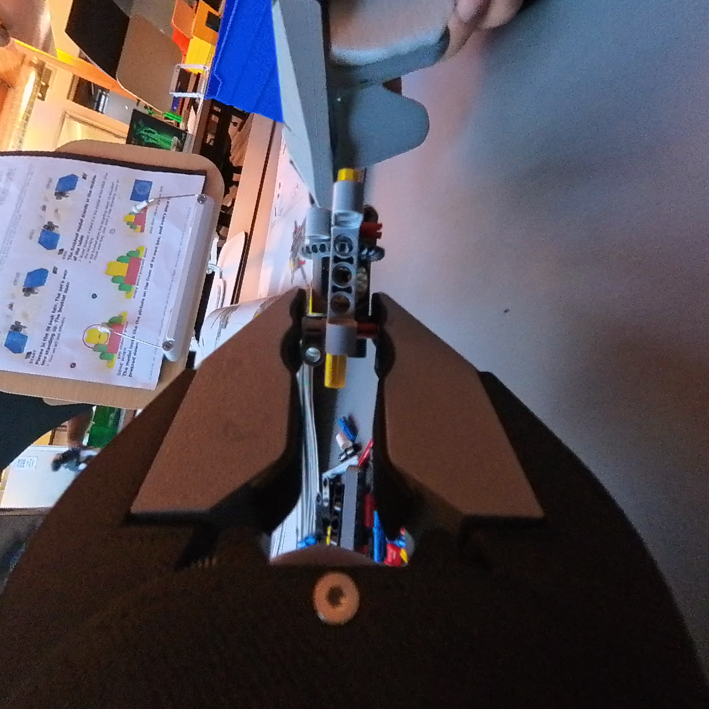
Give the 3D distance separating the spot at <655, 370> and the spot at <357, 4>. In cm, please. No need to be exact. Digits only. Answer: 15
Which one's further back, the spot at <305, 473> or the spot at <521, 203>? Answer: spot at <305, 473>
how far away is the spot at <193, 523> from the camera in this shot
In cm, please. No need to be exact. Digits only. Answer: 6
